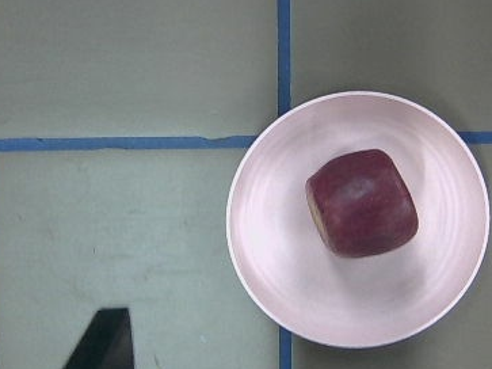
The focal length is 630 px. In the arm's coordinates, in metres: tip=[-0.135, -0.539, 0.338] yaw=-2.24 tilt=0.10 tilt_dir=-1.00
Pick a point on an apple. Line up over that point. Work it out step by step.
Apple: pixel (362, 206)
Going straight down, the gripper lands at: (286, 171)
Error right in the image ≈ 0.048 m
Error up in the image ≈ -0.016 m
Image right, in the arm's axes = (cos(yaw), sin(yaw)) = (cos(-2.24), sin(-2.24)) = (-0.620, -0.784)
Image up, in the arm's axes = (-sin(yaw), cos(yaw)) = (0.784, -0.620)
Move = error right × image right + error up × image up = 0.048 × (-0.620, -0.784) + (-0.016) × (0.784, -0.620) = (-0.042, -0.028) m
Goal = tip + move = (-0.135, -0.539) + (-0.042, -0.028) = (-0.177, -0.567) m
Distance to move = √((-0.042)² + (-0.028)²) = 0.050 m
Lined up to begin with (within 0.02 m)? 0.050 ≥ 0.02, so no
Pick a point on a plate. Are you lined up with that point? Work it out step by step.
Plate: pixel (370, 301)
Going straight down, the gripper lands at: (286, 171)
Error right in the image ≈ 0.065 m
Error up in the image ≈ -0.105 m
Image right, in the arm's axes = (cos(yaw), sin(yaw)) = (cos(-2.24), sin(-2.24)) = (-0.620, -0.784)
Image up, in the arm's axes = (-sin(yaw), cos(yaw)) = (0.784, -0.620)
Move = error right × image right + error up × image up = 0.065 × (-0.620, -0.784) + (-0.105) × (0.784, -0.620) = (-0.123, 0.014) m
Goal = tip + move = (-0.135, -0.539) + (-0.123, 0.014) = (-0.258, -0.525) m
Distance to move = √((-0.123)² + 0.014²) = 0.124 m
Lined up (within 0.02 m)? 0.124 ≥ 0.02, so no
